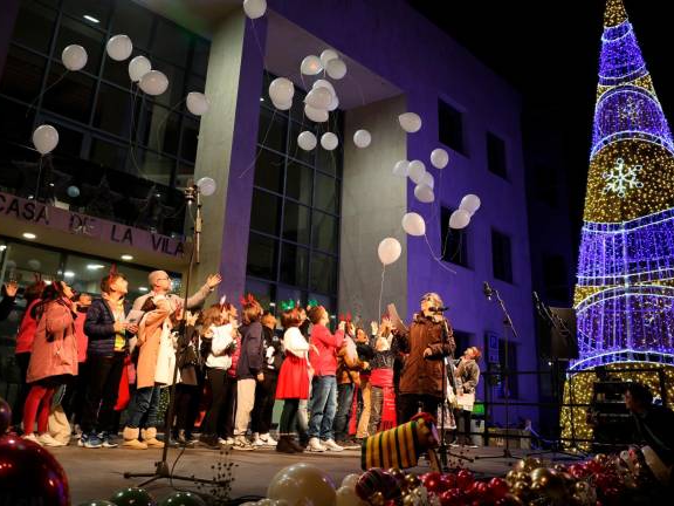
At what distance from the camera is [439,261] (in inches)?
552

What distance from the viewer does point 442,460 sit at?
600cm

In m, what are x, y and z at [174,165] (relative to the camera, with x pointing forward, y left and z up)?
(12.12, 3.64, 1.96)

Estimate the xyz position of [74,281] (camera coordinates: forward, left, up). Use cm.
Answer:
(1020, 495, -54)

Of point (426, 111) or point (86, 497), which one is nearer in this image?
point (86, 497)

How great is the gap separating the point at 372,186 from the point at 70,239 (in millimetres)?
7651

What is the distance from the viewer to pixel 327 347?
7.13m

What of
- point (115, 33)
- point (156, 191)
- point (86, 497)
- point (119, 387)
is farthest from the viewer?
point (115, 33)

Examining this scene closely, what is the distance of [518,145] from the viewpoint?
58.9 feet

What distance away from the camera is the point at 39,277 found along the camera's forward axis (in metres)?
6.30

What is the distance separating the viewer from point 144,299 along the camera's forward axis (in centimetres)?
616

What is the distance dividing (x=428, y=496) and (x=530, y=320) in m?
14.7

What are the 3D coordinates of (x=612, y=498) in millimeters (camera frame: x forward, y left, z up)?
(3801, -1960, -1743)

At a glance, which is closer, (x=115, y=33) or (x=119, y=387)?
(x=119, y=387)

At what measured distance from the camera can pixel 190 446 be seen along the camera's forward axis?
6.34 m

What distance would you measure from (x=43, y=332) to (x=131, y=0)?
9283mm

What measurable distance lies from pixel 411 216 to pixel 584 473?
7.47 meters

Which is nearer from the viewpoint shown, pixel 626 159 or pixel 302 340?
pixel 302 340

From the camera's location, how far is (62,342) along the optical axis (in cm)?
541

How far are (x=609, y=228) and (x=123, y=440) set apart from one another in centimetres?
777

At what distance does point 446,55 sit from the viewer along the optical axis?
52.6 ft

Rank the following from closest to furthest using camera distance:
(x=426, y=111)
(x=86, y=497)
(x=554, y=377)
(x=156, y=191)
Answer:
(x=86, y=497) → (x=554, y=377) → (x=156, y=191) → (x=426, y=111)

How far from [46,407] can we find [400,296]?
28.6 ft
